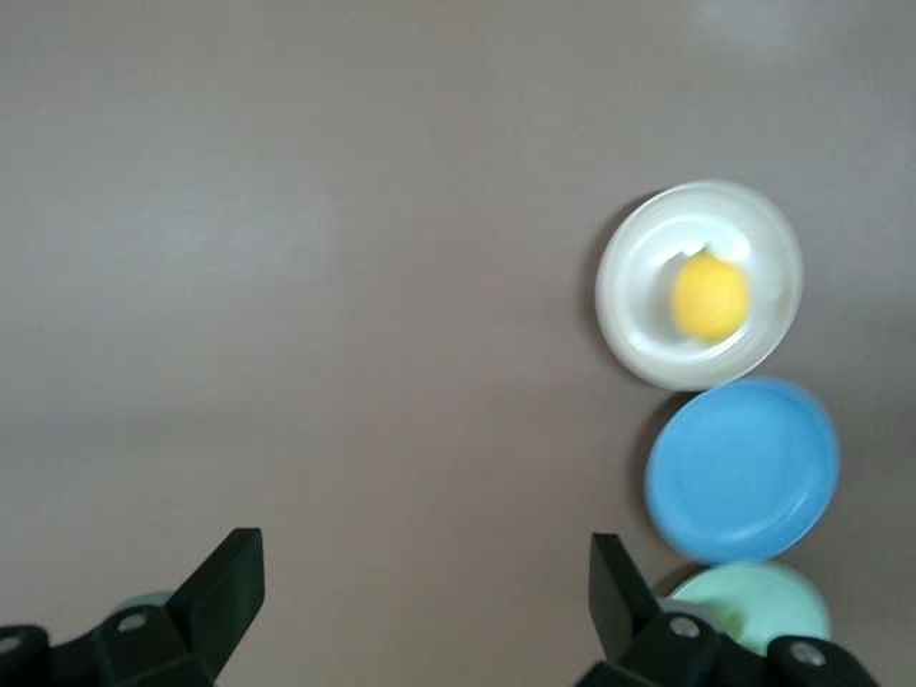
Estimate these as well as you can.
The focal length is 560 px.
Which is nearer to us in this shot, the green plate at pixel x=773, y=593 or the lemon at pixel x=712, y=296?
the lemon
Can you tell how far the beige plate at pixel x=630, y=294 is from the camera? [inches] A rough figure will do. Spell it out.
twenty-one inches
I need the width of the lemon at pixel x=712, y=296. [inches] A rough figure will do. Spell it out.
three inches
